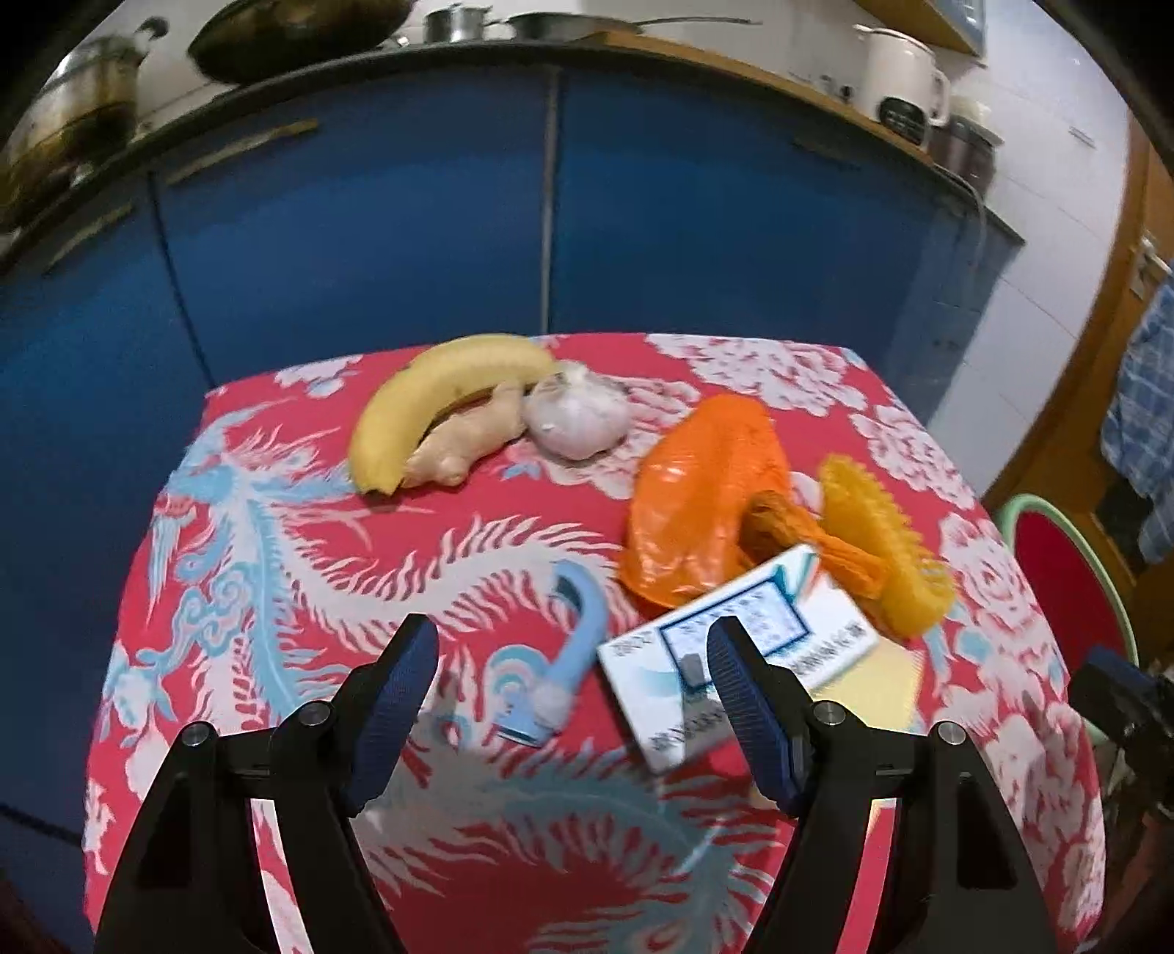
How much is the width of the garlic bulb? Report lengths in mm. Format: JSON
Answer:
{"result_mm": 52}
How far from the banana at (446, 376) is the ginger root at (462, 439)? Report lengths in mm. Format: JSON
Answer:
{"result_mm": 49}
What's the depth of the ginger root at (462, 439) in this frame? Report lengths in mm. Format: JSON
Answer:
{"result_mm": 216}
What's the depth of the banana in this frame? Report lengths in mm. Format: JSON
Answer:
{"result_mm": 240}
